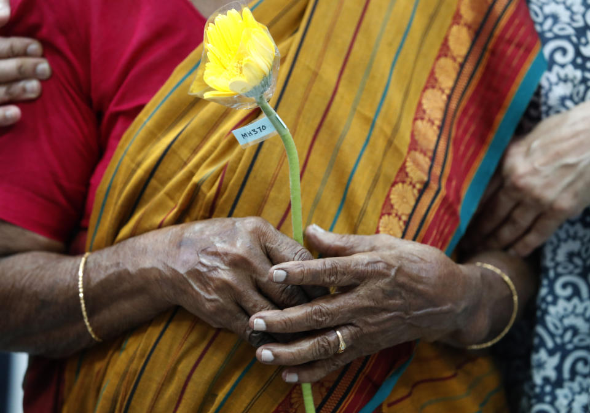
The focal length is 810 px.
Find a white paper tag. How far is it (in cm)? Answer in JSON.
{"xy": [254, 132], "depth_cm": 52.7}
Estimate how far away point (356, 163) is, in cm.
67.4
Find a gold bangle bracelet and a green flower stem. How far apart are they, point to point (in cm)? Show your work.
Gold bangle bracelet: at (82, 297), depth ≈ 63.7 cm
Green flower stem: at (292, 168), depth ≈ 52.8 cm
Offset in the image plane ≈ 19.2 cm
Depth offset = 63.7 - 52.8 = 10.9 cm
Distance = √(offset in the image plane² + depth offset²) = √(19.2² + 10.9²) = 22.1 cm
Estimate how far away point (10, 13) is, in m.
0.640
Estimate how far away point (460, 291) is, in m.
0.651
